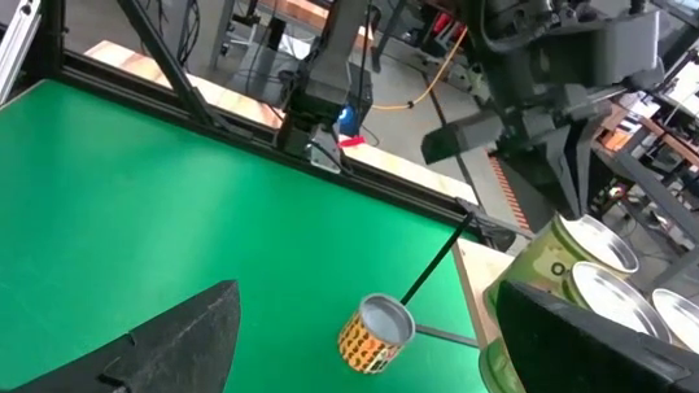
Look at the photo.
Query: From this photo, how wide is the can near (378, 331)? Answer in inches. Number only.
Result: 2
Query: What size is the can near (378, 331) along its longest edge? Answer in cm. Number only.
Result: 8
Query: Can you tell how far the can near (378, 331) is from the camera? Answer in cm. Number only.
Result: 42
